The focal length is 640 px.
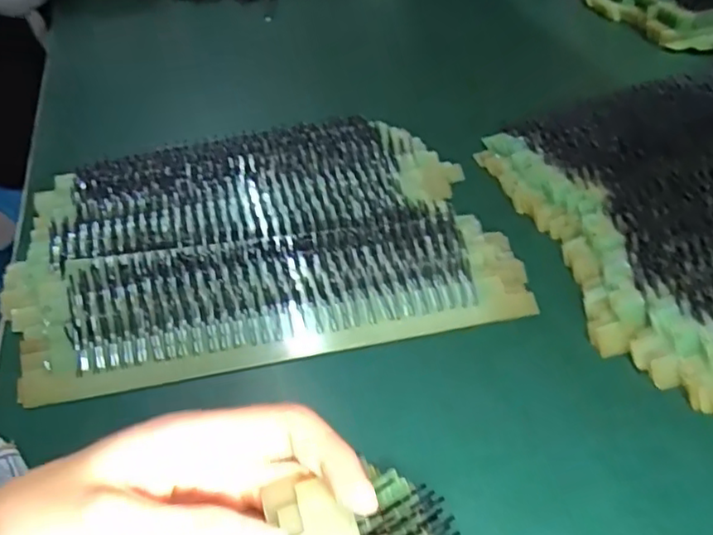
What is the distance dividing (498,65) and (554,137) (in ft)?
3.326

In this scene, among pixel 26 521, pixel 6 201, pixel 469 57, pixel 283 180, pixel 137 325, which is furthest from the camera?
pixel 469 57

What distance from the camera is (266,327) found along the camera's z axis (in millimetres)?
395

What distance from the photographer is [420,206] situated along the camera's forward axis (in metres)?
0.458

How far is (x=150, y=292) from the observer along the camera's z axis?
0.407m

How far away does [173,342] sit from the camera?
1.277 feet

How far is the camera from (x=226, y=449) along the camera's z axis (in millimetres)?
205

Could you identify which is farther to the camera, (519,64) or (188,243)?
(519,64)

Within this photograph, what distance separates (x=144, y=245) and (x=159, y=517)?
280 mm

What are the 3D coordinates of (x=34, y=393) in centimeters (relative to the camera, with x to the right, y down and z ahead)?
(-19.1, 7.5, 37.2)

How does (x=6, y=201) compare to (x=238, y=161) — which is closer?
(x=238, y=161)

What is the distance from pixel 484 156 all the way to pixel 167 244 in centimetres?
27.1

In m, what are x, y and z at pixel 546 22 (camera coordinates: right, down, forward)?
(0.411, -0.532, 1.402)

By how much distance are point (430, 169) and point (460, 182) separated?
0.037 meters

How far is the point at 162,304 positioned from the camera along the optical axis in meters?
0.402

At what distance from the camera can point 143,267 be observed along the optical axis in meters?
0.419

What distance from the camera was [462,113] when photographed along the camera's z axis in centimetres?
156.8

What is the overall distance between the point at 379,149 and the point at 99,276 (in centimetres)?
24.2

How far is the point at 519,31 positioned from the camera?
140.4 centimetres

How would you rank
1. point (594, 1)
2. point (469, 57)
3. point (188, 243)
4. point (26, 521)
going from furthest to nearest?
point (469, 57) > point (594, 1) > point (188, 243) > point (26, 521)

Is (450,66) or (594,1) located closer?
(594,1)

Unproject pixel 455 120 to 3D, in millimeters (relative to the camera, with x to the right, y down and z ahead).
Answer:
(246, -365, 1592)

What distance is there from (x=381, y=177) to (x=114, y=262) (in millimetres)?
211
